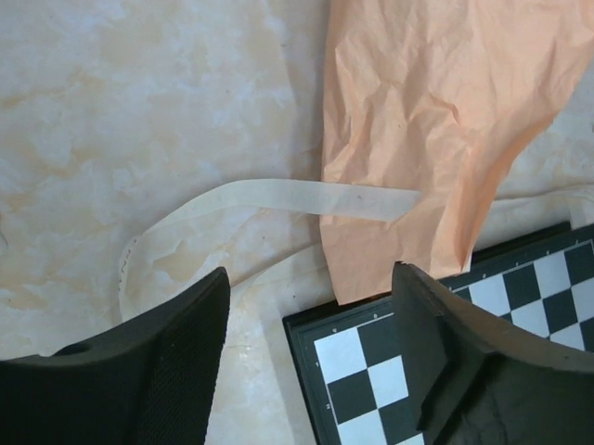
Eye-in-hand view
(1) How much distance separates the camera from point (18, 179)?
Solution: 0.300 metres
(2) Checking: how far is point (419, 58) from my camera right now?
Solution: 0.281 metres
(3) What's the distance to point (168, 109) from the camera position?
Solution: 0.322 metres
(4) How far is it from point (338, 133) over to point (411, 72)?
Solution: 0.069 metres
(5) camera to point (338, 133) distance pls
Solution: 0.311 metres
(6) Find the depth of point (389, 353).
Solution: 0.322 metres
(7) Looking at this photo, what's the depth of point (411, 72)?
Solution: 0.288 metres
